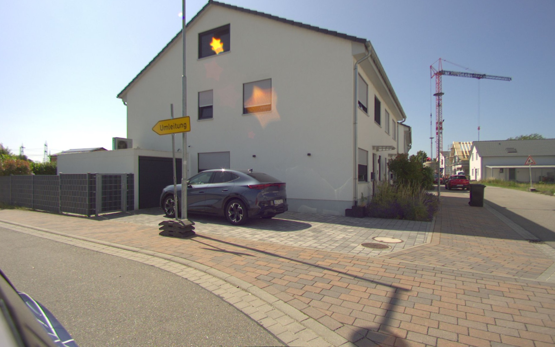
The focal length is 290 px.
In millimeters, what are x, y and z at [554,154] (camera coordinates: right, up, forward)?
(47152, 2907, 48395)

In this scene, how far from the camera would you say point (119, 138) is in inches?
580

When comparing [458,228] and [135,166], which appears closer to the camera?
[458,228]

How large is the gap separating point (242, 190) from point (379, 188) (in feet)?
22.7

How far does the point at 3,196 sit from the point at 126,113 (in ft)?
22.7

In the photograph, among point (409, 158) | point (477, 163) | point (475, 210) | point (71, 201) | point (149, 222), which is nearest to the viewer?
point (149, 222)

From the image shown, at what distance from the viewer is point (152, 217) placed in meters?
9.58

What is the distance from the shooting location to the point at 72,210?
10.5 m

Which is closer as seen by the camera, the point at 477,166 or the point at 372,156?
the point at 372,156

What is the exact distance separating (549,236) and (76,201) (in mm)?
14022

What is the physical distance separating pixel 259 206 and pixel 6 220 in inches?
341

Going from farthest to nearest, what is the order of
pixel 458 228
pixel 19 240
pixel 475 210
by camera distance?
pixel 475 210 > pixel 458 228 > pixel 19 240

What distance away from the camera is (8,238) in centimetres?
698

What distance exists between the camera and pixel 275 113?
11.6 metres

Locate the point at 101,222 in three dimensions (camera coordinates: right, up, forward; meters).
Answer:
(-5.16, -1.46, 8.69)

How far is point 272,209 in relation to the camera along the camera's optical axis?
8072 mm

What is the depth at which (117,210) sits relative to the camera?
1074 cm

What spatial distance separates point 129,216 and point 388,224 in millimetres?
8452

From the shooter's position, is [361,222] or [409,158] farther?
[409,158]

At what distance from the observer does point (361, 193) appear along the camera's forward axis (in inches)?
437

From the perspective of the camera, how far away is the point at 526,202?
587 inches

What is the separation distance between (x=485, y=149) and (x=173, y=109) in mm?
58349

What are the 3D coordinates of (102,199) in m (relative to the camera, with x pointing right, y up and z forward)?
(-6.09, -0.94, 10.27)
